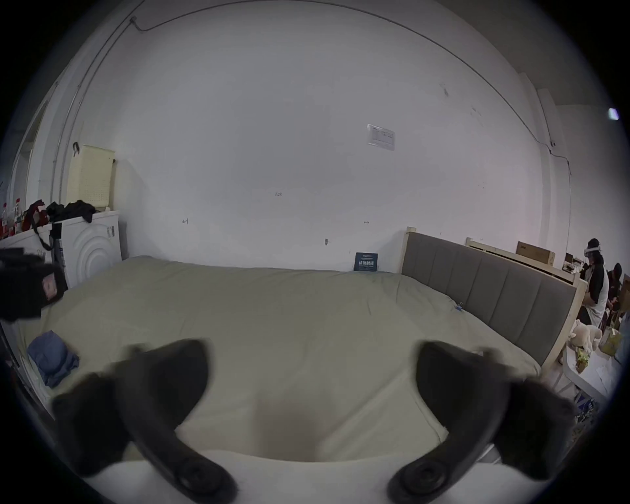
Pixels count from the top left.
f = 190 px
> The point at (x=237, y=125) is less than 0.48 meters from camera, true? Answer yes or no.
no
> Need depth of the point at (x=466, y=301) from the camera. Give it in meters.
roughly 0.662 meters
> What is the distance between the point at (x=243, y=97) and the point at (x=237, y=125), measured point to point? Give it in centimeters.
roughly 22.8 centimeters
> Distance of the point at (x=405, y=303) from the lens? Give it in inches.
roughly 30.7 inches
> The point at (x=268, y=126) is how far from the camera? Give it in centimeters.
roughly 100.4 centimeters
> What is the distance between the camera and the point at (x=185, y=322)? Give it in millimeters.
roughly 484 millimeters
